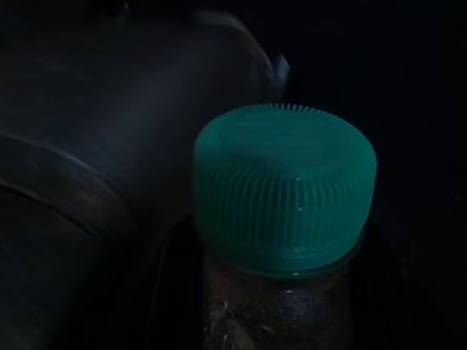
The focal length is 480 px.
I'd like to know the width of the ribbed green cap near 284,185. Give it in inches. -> It measures about 1in.
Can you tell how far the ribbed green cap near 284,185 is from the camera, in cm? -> I'd say 7cm.
